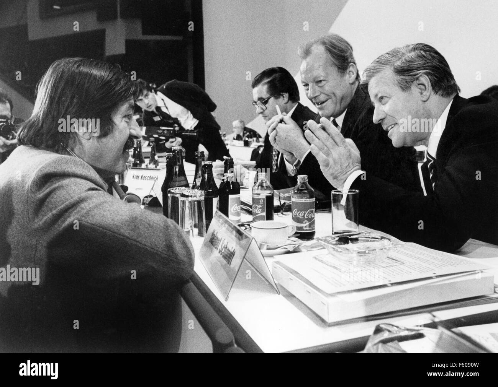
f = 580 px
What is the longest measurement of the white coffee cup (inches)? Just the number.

3.7

